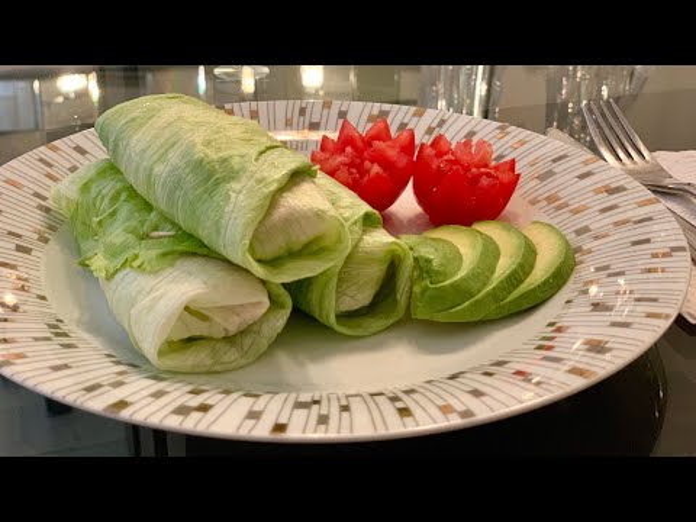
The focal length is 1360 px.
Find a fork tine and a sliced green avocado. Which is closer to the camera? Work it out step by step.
Fork tine: pixel (598, 137), depth ≈ 75.9 cm
Sliced green avocado: pixel (502, 276), depth ≈ 59.9 cm
Compare the depths: 59.9 < 75.9
Closer: sliced green avocado
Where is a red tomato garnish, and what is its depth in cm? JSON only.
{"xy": [461, 181], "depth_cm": 67.3}
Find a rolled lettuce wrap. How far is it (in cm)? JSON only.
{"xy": [225, 184], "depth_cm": 57.2}
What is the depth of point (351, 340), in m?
0.60
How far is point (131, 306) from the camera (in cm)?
57.4
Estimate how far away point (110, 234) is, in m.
0.62
